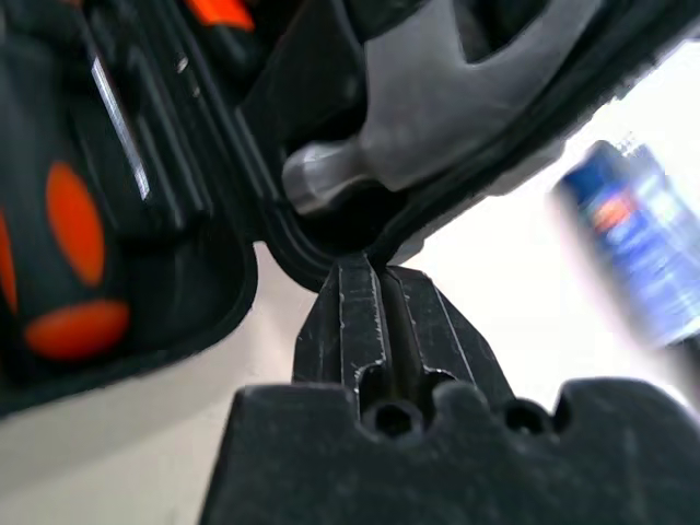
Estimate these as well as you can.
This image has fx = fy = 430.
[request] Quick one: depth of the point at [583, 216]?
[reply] 15.1 inches.
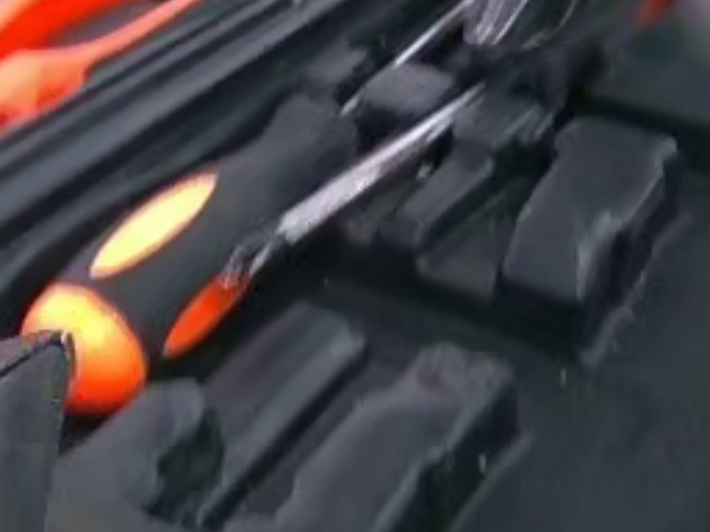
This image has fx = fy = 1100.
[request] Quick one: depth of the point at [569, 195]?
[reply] 7.8 inches.
